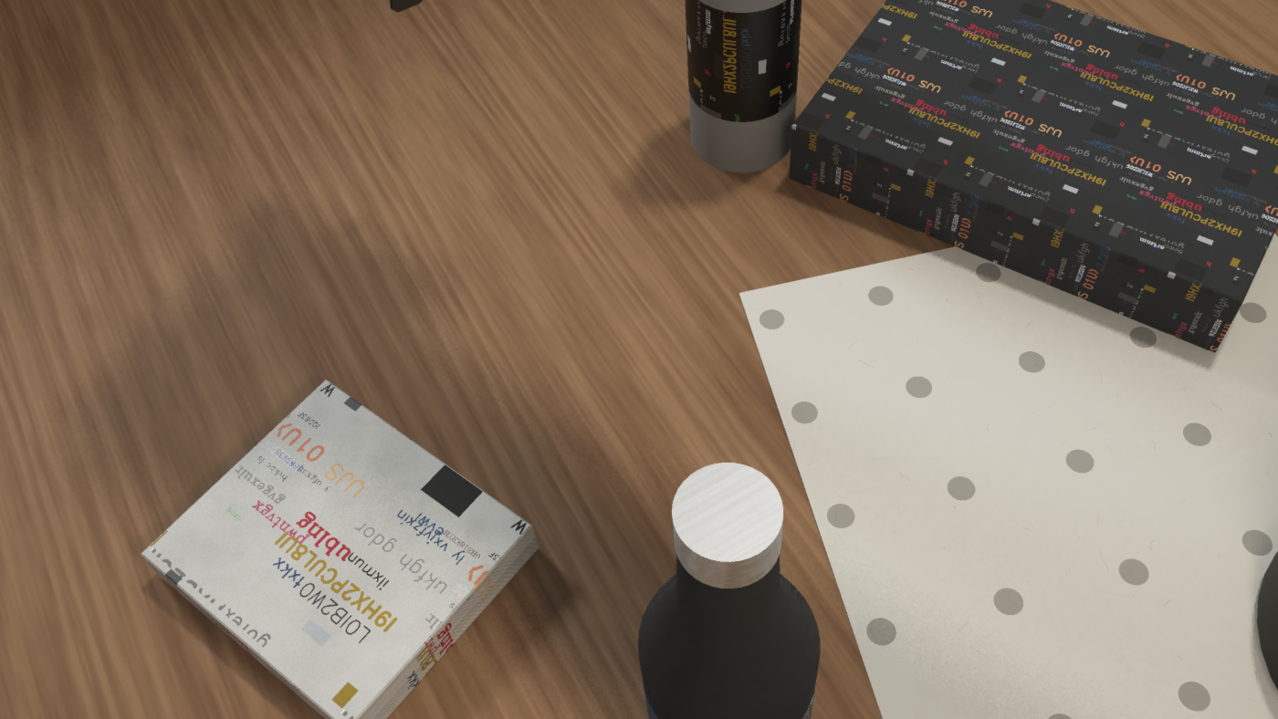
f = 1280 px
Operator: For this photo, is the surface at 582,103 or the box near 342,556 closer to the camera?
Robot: The box near 342,556
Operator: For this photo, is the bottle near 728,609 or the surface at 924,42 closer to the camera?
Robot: The bottle near 728,609
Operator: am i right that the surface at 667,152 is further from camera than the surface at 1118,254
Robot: Yes
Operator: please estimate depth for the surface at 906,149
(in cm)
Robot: 66.4 centimetres
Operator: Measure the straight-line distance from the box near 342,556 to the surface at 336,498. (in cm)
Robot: 3.0 centimetres
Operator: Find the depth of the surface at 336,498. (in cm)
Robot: 59.0 centimetres
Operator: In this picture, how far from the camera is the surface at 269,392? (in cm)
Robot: 65.6 centimetres
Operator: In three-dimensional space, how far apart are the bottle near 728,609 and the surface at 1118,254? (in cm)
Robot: 35.2 centimetres
